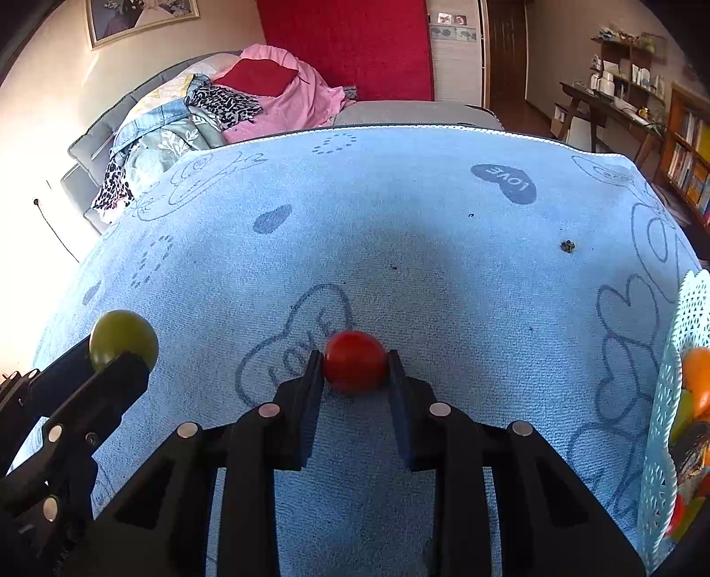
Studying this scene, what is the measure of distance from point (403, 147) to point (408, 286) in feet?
0.68

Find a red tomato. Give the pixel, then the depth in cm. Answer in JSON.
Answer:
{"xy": [355, 362], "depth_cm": 10.9}

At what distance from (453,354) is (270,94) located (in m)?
1.62

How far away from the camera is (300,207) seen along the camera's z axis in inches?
8.64

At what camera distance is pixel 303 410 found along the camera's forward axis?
0.08m

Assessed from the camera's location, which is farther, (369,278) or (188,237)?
(188,237)

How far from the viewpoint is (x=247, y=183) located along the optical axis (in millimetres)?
264

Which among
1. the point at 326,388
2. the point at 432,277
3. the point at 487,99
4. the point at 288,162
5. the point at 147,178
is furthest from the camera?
the point at 487,99

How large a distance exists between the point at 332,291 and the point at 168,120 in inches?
43.10

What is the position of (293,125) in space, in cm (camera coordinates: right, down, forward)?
(-29.0, -83.3, 117.0)

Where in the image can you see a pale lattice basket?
[666,400]

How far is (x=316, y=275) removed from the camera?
0.559ft

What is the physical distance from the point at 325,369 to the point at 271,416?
4.2cm

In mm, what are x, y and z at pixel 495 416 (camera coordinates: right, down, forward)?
(66, 57, 103)

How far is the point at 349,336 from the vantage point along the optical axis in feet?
0.39

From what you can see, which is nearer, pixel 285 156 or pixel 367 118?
pixel 285 156

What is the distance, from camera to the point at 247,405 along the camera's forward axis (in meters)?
0.12

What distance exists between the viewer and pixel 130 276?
0.20 m

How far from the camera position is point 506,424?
0.10 m
